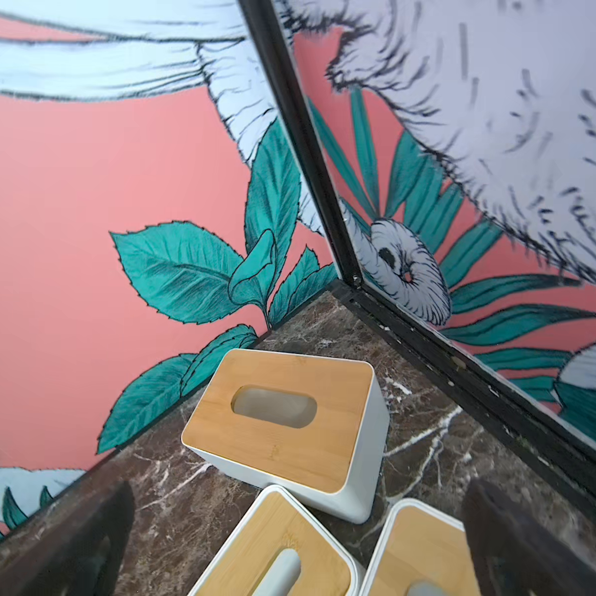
Input: In this image, how far are the gripper's fingertips from the bamboo-lidded tissue box at (287, 423), in centimeters?
Output: 26.4
